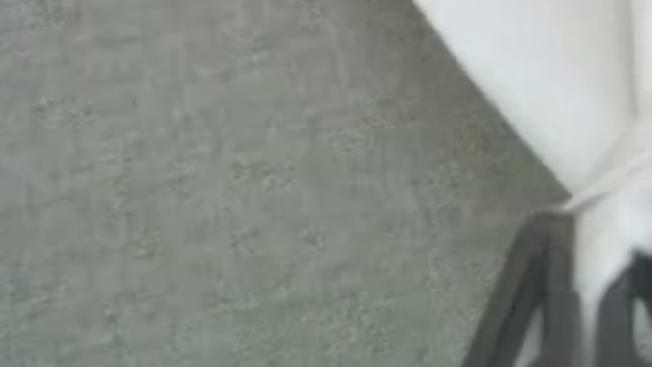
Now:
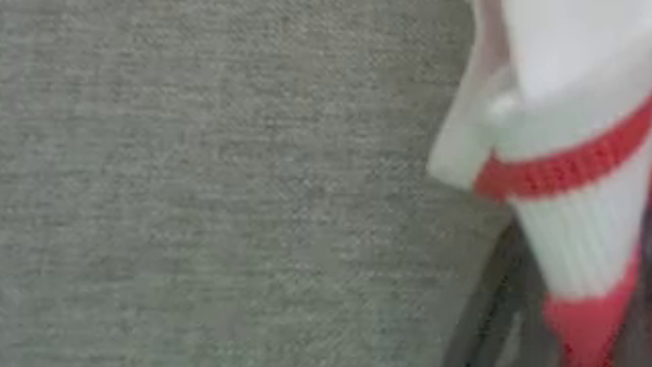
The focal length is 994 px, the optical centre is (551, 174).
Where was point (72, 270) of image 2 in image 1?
[239, 49]
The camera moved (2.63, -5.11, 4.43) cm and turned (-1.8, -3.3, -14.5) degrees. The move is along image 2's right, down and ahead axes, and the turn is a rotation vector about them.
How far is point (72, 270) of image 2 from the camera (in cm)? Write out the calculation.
Match in image 1: (239, 49)
Lens distortion: small
Corrected for the turn = (239, 49) rotated by (1.8, 3.3, 14.5) degrees = (343, -47)
Disparity in y = -47 - 270 = -317 px
Pixels from centre = -47 - 174 = -221 px
Depth = (focal length * move down - pixels from centre * move ahead) / disparity = (994 * (-5.11) - (-221) * 4.43) / (-317) = (-5079.34 - (-979.03)) / (-317) = -4100.31 / (-317) = 12.9 cm
